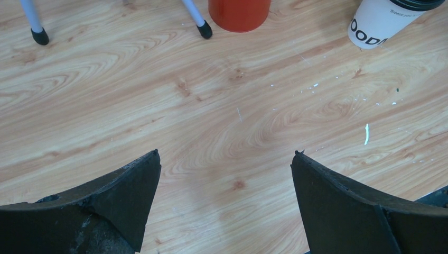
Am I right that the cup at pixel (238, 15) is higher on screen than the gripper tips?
Yes
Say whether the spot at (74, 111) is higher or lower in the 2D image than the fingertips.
Higher
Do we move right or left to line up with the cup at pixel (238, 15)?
Right
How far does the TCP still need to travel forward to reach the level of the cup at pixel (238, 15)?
0.276 m
